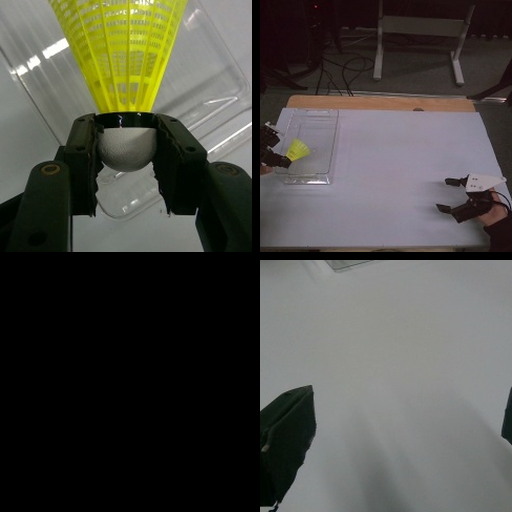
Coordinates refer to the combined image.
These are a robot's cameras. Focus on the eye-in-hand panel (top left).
**Distance from camera to point (x=173, y=114): does it exceed 320 mm?
[A] Yes
[B] No**
B

**What's the distance from my viewpoint to point (x=83, y=178)?
[A] 212 mm
[B] 126 mm
[C] 75 mm
[D] 44 mm**
C

**Which is at a greater distance from the camera, point (x=228, y=78) or point (x=2, y=148)?
[A] point (x=228, y=78)
[B] point (x=2, y=148)**
A

**Depth estimate for point (x=76, y=220), please.
[A] 88 mm
[B] 44 mm
[C] 22 mm
[D] 177 mm**
D

**Calculate the distance from point (x=173, y=114) to point (x=76, y=220).
[A] 117 mm
[B] 71 mm**
A

**please estimate depth for point (x=220, y=140)
[A] 425 mm
[B] 201 mm**
B

